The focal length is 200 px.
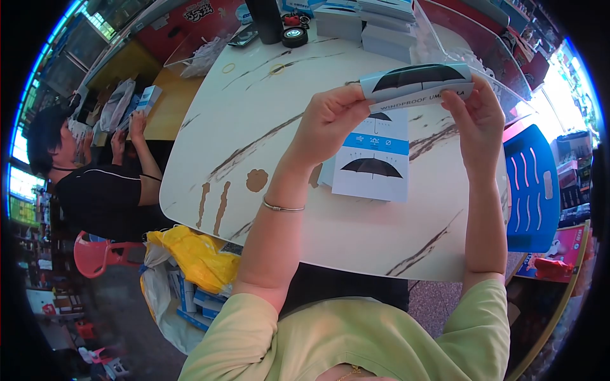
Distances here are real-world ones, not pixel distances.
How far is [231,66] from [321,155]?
1.382 ft

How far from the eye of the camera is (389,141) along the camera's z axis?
296 mm

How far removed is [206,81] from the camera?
1.349 feet

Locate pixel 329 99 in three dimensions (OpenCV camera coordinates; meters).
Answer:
(0.022, -0.091, 0.175)

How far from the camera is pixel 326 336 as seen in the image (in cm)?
20.1

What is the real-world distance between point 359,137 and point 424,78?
0.17 m

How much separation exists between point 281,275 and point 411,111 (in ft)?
1.26

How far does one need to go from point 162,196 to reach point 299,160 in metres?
0.36

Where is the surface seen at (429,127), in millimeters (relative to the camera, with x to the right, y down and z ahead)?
(244, -129, 318)

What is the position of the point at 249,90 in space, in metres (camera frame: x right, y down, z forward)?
(-0.130, -0.227, 0.382)

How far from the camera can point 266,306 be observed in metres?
0.22

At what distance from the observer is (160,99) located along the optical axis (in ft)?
2.25

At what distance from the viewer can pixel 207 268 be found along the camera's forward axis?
27.7 centimetres

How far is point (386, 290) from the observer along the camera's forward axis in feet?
1.23

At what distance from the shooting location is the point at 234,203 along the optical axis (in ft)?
1.10

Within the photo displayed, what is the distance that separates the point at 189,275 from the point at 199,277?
17 millimetres

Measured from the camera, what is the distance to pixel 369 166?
0.29m

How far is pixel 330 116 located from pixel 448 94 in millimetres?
127
